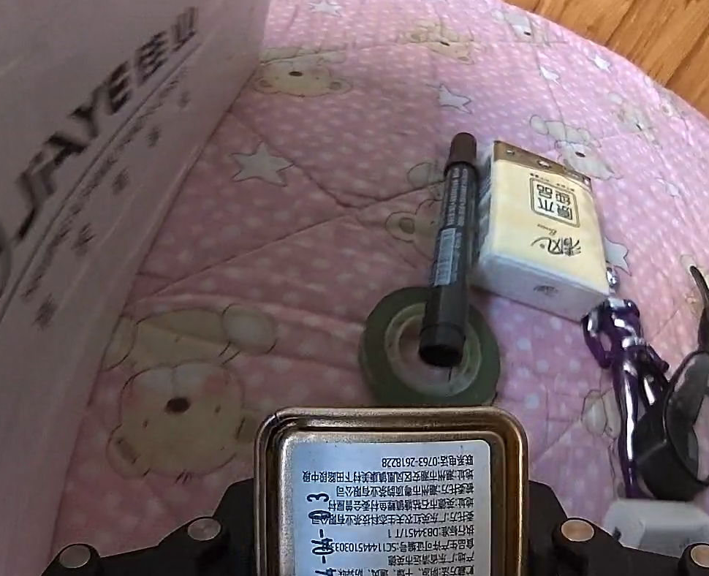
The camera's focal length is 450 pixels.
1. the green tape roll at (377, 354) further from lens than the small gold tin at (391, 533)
yes
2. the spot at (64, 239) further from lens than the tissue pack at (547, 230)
no
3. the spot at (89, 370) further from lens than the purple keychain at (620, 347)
no
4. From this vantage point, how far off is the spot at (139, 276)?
14.8 cm
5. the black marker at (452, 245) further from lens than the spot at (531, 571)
yes
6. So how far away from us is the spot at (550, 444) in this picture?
14.5 cm
